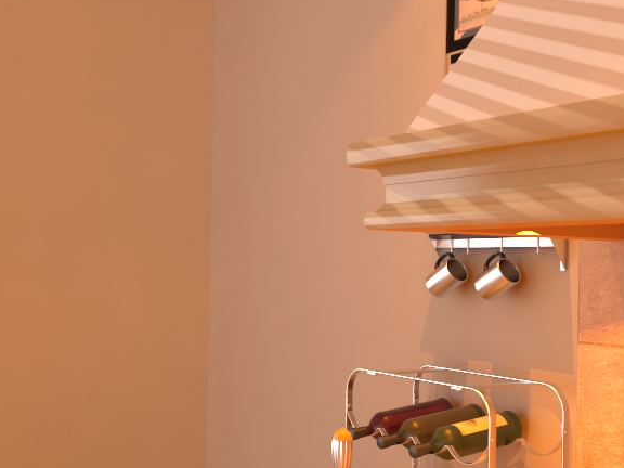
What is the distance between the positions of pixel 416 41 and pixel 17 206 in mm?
1469

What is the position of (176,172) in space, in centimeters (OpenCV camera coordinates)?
(-49, -22, 347)

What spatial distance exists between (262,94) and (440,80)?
0.95 m

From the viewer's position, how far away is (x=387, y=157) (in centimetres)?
138

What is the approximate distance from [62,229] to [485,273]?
168cm

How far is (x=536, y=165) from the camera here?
118cm

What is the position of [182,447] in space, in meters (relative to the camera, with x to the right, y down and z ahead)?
(-0.47, 0.77, 3.46)

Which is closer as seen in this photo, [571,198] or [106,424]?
[571,198]

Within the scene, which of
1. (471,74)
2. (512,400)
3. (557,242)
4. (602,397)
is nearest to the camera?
(471,74)

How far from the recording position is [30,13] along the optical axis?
3222 millimetres

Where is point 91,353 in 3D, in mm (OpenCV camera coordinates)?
(-753, 410, 3298)

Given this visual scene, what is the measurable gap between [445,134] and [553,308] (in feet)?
2.95

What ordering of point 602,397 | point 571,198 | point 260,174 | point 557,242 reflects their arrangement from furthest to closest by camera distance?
point 260,174, point 557,242, point 602,397, point 571,198

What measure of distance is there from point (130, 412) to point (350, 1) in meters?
1.60

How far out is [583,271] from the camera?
1.78 metres

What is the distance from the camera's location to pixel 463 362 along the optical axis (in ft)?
7.53

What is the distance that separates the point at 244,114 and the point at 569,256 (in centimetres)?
160

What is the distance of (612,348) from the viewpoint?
5.62 feet

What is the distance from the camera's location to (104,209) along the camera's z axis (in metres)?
3.33

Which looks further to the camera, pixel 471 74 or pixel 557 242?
pixel 557 242

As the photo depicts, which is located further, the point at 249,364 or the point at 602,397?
the point at 249,364

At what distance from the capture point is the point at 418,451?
195cm

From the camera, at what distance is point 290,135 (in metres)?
3.05
